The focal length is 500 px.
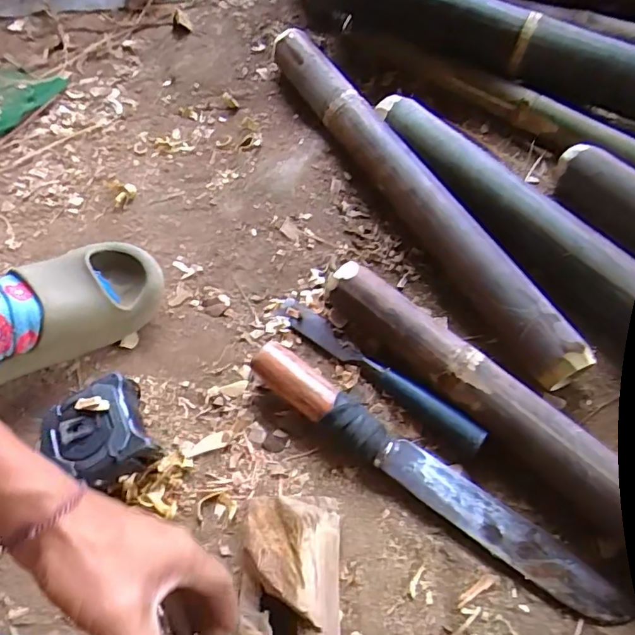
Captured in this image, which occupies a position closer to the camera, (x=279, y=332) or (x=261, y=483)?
(x=261, y=483)

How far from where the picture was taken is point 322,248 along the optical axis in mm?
550

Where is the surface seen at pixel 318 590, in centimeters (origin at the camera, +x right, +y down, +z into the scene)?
(0.1, 18.7, 34.6)

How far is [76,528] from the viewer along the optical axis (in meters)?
0.243

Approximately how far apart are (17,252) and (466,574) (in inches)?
21.15

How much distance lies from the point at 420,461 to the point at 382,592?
101 millimetres

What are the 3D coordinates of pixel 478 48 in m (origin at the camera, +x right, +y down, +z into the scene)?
(0.203, -0.339, 0.634)

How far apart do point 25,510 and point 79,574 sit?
0.039 meters

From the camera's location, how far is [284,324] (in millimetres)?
498

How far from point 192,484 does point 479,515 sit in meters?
0.233

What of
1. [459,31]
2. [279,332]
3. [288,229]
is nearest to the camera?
[279,332]

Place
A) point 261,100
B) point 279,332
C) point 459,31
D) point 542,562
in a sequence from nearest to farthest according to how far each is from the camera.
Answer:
1. point 542,562
2. point 279,332
3. point 459,31
4. point 261,100

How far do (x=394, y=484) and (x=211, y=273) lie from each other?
11.11 inches

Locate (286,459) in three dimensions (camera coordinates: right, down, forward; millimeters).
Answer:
(-26, 121, 430)

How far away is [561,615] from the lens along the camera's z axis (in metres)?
0.368

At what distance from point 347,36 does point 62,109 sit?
0.416 meters

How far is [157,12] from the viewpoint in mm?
758

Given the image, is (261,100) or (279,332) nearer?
(279,332)

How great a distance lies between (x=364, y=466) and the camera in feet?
1.382

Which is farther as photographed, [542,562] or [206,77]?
[206,77]

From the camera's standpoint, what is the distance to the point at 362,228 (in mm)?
566

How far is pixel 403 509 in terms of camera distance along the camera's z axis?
0.406 m

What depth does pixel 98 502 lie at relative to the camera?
10.52 inches
